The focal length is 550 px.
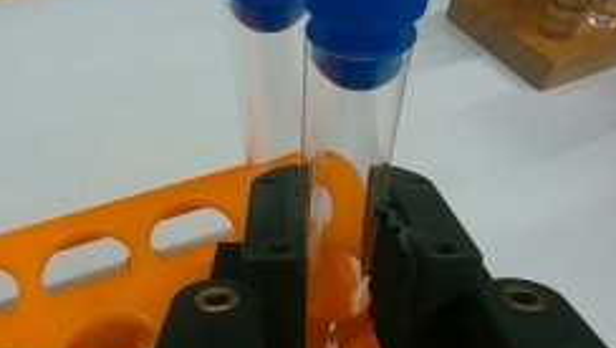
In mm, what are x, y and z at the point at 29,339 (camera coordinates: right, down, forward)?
(-50, 30, 95)

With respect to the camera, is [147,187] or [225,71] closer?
[147,187]

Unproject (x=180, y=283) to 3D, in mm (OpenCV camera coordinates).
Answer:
(-24, 21, 103)

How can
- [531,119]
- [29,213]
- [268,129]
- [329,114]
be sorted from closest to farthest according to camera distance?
1. [329,114]
2. [268,129]
3. [29,213]
4. [531,119]

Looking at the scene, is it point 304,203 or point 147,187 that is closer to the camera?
point 304,203

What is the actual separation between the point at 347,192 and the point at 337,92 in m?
0.018

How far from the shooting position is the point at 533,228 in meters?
0.186

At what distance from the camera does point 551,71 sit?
233 millimetres

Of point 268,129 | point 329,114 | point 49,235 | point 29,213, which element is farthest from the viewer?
point 29,213

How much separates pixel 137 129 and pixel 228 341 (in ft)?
0.545

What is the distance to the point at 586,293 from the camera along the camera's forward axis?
16.8cm

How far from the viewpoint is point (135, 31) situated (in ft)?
0.865

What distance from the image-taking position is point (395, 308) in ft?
0.266

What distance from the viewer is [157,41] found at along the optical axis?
0.848ft

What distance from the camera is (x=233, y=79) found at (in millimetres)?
239

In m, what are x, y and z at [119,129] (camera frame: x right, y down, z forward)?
(-0.074, -0.017, 0.213)

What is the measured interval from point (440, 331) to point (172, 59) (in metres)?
0.204

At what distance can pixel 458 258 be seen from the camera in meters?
0.074

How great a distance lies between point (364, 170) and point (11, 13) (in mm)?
264

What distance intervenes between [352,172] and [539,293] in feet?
0.098

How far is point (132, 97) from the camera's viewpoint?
228 mm

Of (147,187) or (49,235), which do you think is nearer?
(49,235)

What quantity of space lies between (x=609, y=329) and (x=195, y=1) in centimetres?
23.5
